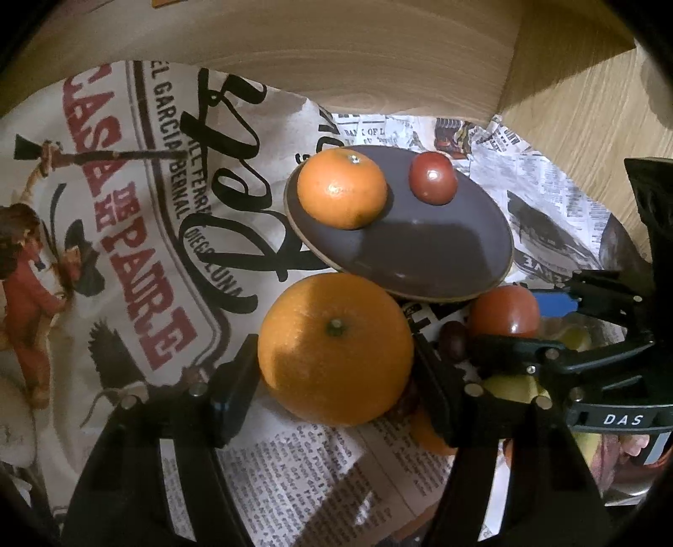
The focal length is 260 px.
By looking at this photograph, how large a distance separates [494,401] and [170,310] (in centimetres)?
17.4

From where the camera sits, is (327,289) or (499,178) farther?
(499,178)

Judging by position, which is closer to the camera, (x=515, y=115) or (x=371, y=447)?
(x=371, y=447)

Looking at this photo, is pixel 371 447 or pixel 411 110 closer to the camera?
pixel 371 447

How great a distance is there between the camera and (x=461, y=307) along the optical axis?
0.537 ft

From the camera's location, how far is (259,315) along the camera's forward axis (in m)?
0.146

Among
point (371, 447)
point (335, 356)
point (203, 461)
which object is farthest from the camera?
point (371, 447)

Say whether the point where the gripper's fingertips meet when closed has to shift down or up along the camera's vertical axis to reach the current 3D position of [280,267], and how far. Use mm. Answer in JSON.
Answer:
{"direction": "up", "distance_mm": 38}

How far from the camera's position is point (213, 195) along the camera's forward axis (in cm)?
18.8

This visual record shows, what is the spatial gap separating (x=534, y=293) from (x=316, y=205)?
15.6cm

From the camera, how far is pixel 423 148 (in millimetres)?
331

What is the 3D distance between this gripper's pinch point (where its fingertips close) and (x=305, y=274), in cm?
5.3

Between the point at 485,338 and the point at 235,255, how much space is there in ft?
0.534

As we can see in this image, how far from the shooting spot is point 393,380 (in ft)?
0.287

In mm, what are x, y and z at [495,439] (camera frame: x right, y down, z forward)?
(43, 46, 49)

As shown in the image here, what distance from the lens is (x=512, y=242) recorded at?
179mm

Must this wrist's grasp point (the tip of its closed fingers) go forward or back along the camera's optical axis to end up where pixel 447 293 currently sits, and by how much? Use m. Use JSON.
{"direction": "forward", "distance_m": 0.019}

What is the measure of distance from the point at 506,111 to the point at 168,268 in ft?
1.777

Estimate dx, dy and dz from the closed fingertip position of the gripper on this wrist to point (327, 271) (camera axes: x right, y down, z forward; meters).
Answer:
(-0.006, -0.035, 0.039)

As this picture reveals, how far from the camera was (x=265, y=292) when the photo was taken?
0.156 m

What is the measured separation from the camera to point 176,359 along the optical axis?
122 mm

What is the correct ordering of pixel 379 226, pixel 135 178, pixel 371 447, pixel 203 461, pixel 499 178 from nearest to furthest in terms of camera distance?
pixel 203 461, pixel 371 447, pixel 135 178, pixel 379 226, pixel 499 178

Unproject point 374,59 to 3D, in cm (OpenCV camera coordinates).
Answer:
(4.5, -25.7, 23.3)

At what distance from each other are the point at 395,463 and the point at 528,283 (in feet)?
0.595

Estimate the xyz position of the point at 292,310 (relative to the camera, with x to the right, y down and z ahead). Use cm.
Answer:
(-1.6, 1.4, 9.4)

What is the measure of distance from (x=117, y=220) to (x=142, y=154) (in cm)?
4.8

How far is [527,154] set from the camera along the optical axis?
322 millimetres
